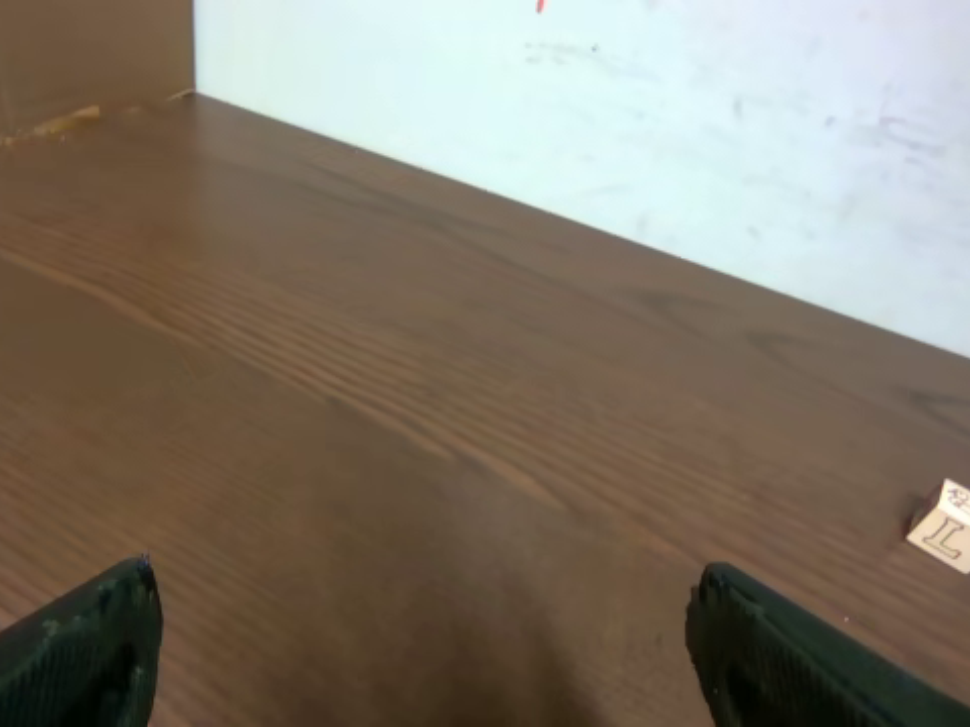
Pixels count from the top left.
The separation between the fingertips and the pale cube measures 358 mm.
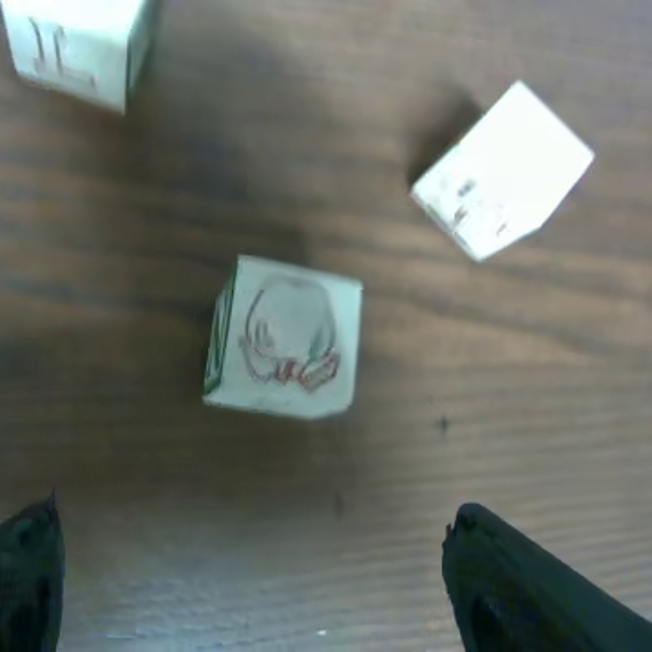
The separation between the fingertips and the sketched block at (287, 339) measures 47 mm.
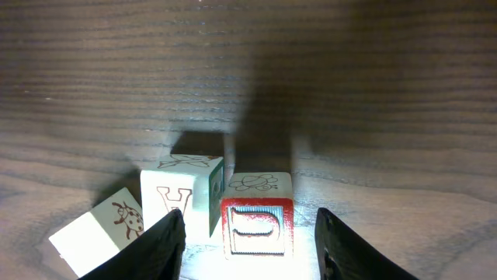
The separation between the fingertips and the red-faced block at (256, 226) measures 9 mm.
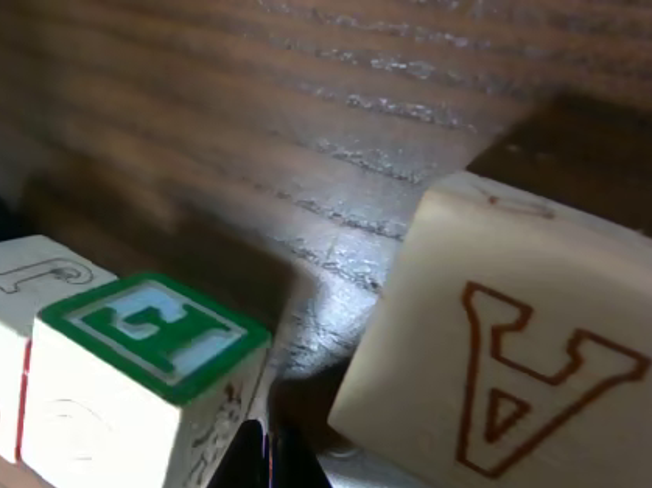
The separation between the fingertips and the block at (515, 387) measures 59 mm.
